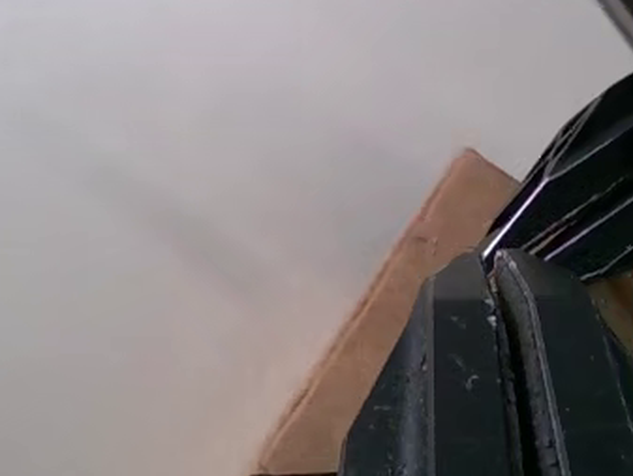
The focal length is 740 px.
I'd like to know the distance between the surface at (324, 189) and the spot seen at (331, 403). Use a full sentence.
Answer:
The spot seen at (331, 403) lies at a distance from the surface at (324, 189) of about 4.7 inches.
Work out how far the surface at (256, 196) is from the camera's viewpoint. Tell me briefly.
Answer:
The surface at (256, 196) is at a depth of 8.3 inches.
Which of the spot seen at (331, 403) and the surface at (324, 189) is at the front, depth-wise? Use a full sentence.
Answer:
Measured from the camera, the closer of the spot seen at (331, 403) and the surface at (324, 189) is the spot seen at (331, 403).
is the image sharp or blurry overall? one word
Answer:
Blurry
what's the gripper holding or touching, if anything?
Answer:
Looks like the tan piece, contact unclear
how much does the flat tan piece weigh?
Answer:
Can't tell its weight from a photo.
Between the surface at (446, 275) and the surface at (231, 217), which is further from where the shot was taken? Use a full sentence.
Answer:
Between the surface at (231, 217) and the surface at (446, 275), the object deeper in the scene is the surface at (231, 217).
